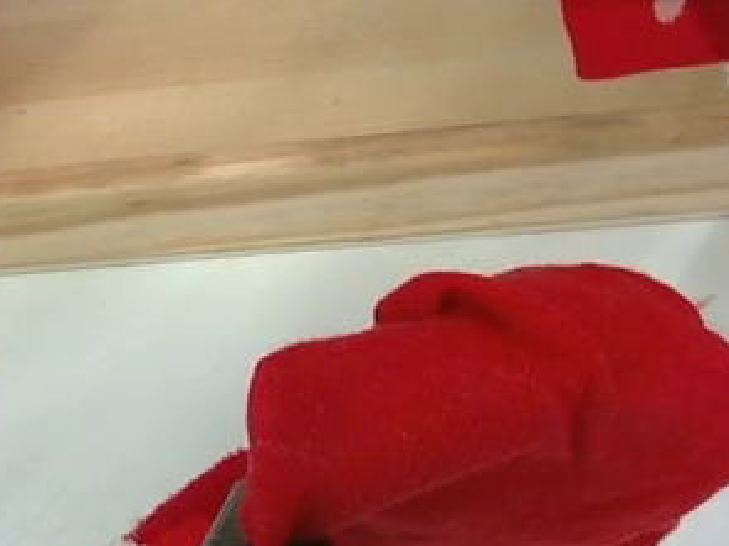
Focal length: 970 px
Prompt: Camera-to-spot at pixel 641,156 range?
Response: 37.2 cm.

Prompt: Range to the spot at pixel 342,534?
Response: 13.0 cm.

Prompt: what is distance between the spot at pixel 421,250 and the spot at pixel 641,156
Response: 9.4 cm.

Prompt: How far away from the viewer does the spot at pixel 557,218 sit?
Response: 40.3 cm.

